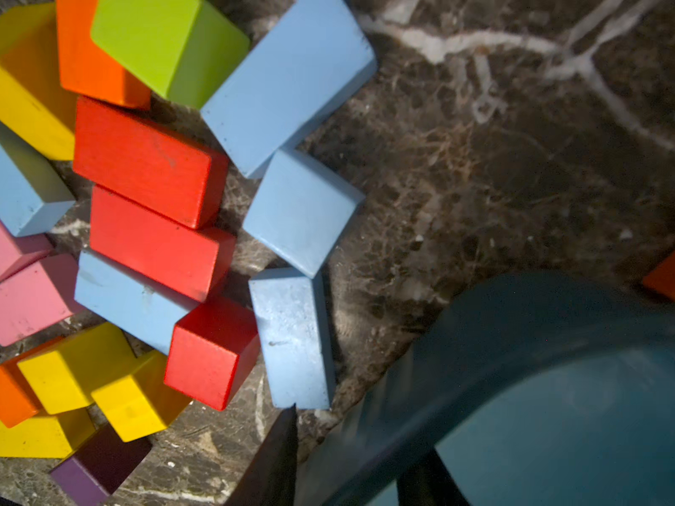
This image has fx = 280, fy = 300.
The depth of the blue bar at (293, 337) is 4.8 inches.
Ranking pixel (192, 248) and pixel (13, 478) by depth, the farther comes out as pixel (13, 478).
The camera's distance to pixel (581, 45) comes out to 3.6 inches.
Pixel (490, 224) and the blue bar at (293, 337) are 3.6 inches apart.
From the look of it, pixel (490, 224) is 4.3 inches from the camera.
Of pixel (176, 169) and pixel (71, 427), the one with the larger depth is pixel (71, 427).
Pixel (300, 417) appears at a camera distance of 5.9 inches.
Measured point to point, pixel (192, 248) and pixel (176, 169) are 1.2 inches apart.
